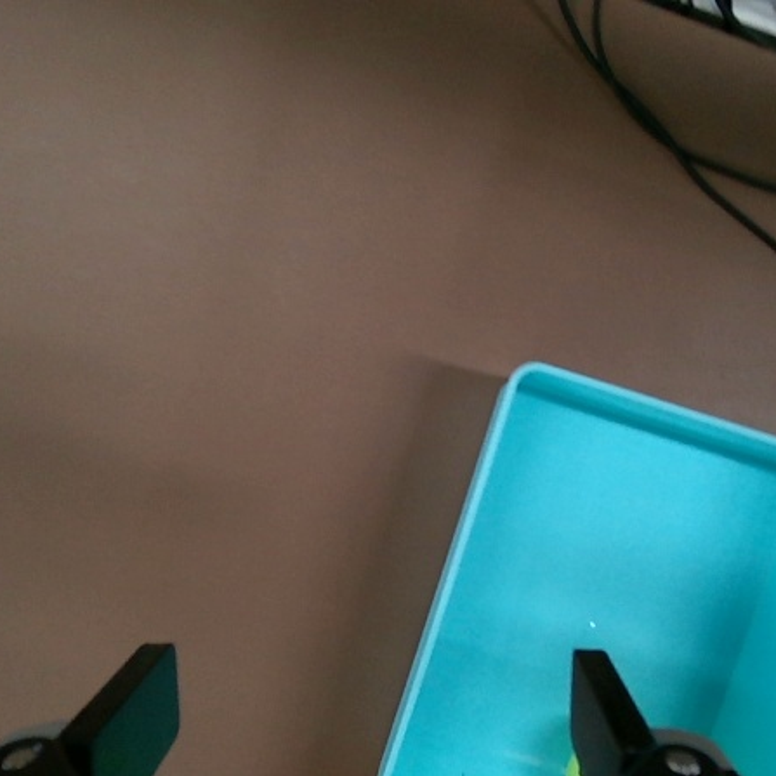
To grasp the blue bin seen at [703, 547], the jaws have to slide right.
The range from the camera to the blue bin is 18 inches.
